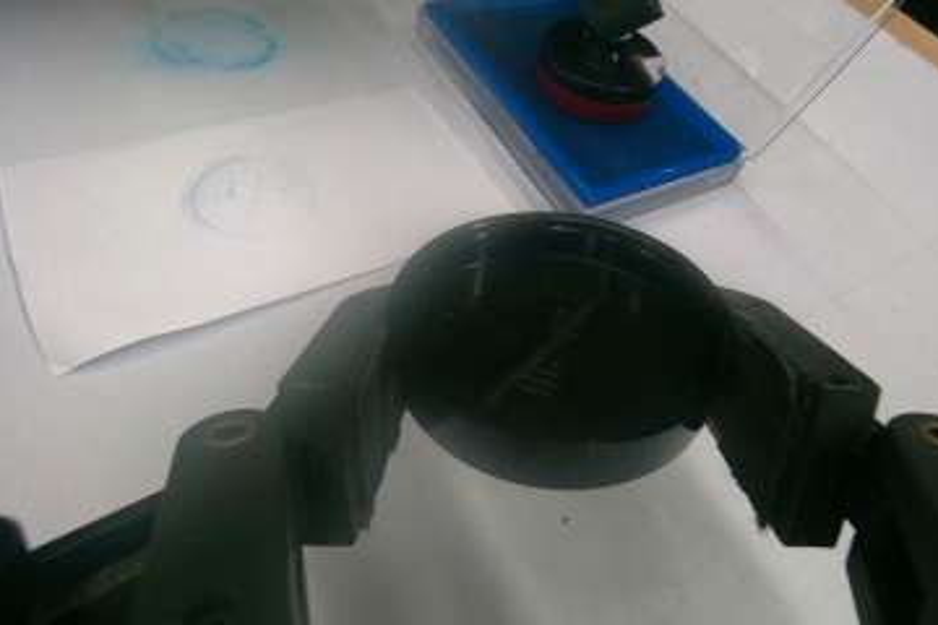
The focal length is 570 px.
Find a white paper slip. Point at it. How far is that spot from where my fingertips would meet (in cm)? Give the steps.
Where the fingertips would meet: pixel (549, 345), depth ≈ 11.2 cm
White paper slip: pixel (173, 230), depth ≈ 18.0 cm
Forward = object depth - fingertip depth = 18.0 - 11.2 = 6.8 cm
Right of the fingertips ≈ -11.5 cm
Down from the fingertips ≈ -3.3 cm
Distance = sqrt(forward^2 + right^2 + down^2) = sqrt(6.8^2 + (-11.5)^2 + (-3.3)^2) = 13.8 cm
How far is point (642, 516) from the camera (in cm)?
15.6
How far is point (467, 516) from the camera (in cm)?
14.7
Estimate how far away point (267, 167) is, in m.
0.202
